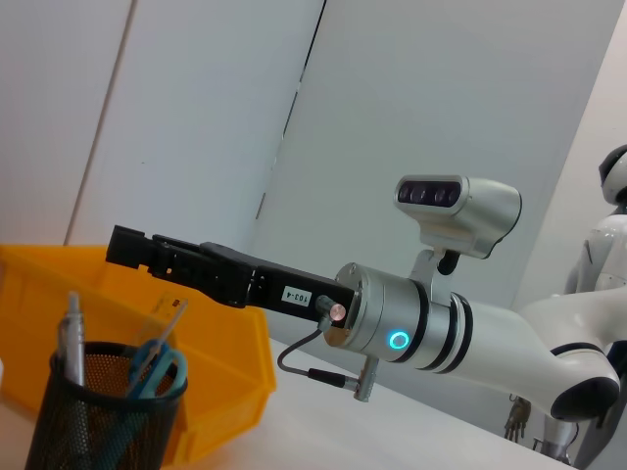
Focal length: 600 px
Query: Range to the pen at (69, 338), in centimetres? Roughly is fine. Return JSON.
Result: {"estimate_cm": 36}
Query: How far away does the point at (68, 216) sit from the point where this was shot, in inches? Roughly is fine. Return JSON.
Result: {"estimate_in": 22}
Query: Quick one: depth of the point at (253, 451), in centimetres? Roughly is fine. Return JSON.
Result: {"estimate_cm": 53}
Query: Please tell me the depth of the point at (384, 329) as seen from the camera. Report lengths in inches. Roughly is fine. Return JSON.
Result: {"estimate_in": 16}
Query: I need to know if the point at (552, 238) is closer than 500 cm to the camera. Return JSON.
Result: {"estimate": true}
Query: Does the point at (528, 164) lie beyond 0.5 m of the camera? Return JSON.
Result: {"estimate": true}
